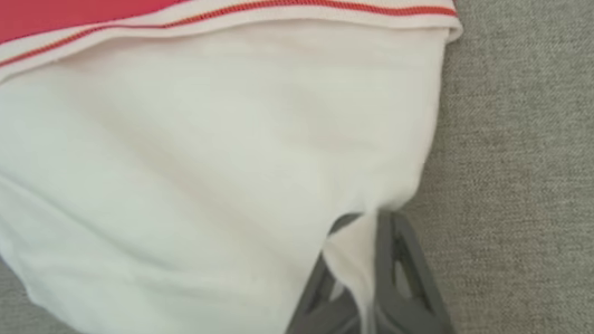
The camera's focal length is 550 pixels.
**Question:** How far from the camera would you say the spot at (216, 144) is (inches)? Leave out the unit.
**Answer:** 6.1

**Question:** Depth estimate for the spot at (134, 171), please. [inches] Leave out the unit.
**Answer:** 6.0

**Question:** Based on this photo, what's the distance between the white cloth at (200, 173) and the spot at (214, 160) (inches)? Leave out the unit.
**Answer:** 0.2

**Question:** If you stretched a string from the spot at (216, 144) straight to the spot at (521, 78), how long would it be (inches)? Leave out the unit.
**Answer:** 3.7

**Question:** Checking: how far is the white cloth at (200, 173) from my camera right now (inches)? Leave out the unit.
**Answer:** 5.9

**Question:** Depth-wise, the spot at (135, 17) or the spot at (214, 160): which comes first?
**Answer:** spot at (214, 160)

